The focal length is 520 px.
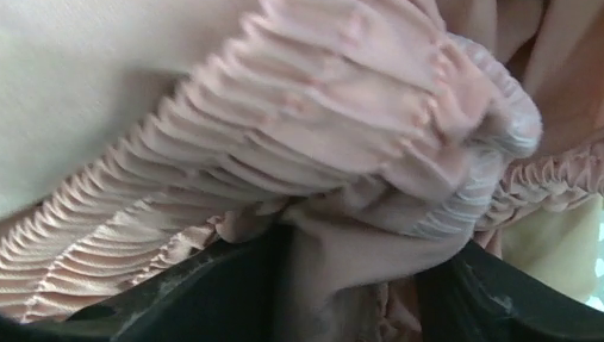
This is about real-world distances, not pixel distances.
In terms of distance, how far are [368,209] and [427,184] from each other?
0.01 metres

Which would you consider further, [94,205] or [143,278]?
[143,278]

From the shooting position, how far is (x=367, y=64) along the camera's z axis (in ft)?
0.24

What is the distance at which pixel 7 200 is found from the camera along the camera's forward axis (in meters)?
0.10

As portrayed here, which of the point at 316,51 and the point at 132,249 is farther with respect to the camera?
the point at 132,249

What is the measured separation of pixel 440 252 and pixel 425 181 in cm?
1.8

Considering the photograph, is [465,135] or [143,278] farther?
[143,278]

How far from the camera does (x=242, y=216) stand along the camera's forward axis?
0.10m

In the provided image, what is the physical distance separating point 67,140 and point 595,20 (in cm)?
15.2

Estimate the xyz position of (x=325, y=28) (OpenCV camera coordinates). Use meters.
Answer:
(0.004, -0.021, 0.073)

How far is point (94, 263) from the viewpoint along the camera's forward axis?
11.6 cm

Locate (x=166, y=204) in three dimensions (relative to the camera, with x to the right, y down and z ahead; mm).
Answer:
(-24, 6, 97)

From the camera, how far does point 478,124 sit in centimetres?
7.8

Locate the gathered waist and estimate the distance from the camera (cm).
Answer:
(332, 95), 7.5 cm

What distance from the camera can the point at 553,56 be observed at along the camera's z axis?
156mm

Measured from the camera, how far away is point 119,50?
0.08m

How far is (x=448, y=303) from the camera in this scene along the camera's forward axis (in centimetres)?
9.4
